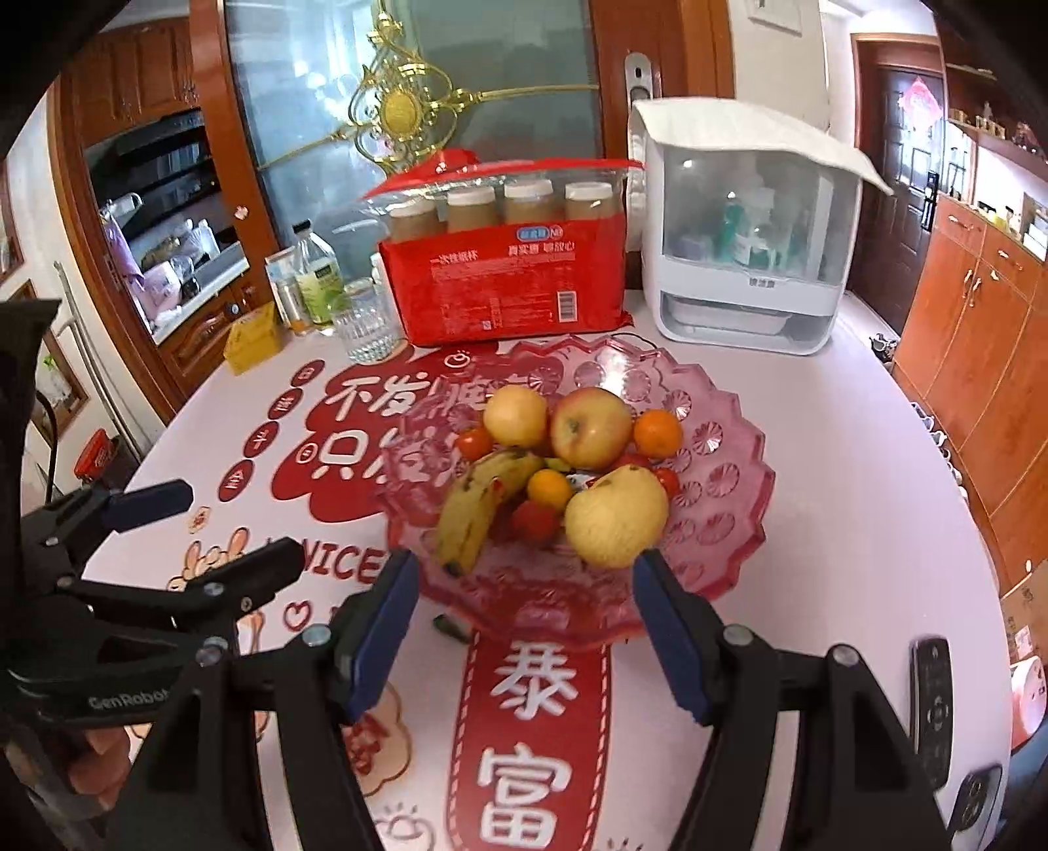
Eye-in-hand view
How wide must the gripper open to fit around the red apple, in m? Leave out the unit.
0.063
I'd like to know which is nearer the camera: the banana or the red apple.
banana
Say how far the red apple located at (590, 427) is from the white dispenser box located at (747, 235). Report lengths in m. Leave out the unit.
0.301
